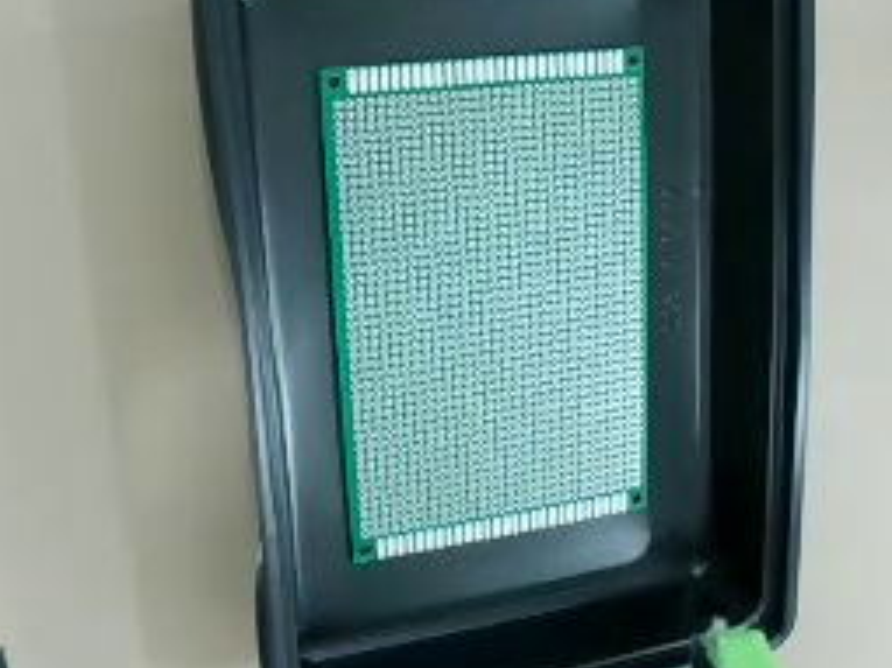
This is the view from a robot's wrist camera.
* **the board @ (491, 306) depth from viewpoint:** 29.6 centimetres
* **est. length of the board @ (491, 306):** 11.8 centimetres
